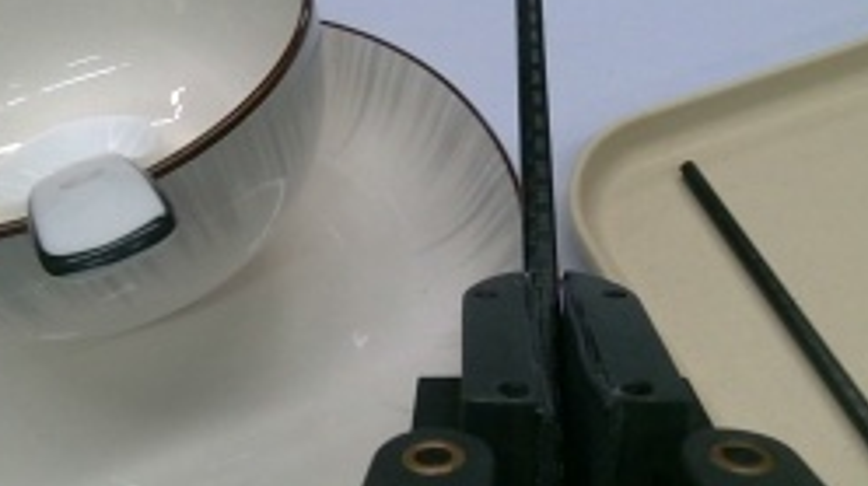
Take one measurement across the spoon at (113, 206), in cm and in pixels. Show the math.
True size: about 1.8 cm
Edge pixels: (32, 232), (163, 192)
Size in pixels = sqrt((163 - 32)^2 + (232 - 192)^2) = 137 px
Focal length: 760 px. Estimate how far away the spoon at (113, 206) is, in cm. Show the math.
Depth = focal length * true size / size in pixels = 760 * 1.8 / 137 = 10.0 cm
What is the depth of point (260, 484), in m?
0.164
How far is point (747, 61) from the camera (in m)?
0.244
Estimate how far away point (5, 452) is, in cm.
17.1
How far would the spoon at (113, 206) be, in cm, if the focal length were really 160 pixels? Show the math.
Depth = focal length * true size / size in pixels = 160 * 1.8 / 137 = 2.1 cm
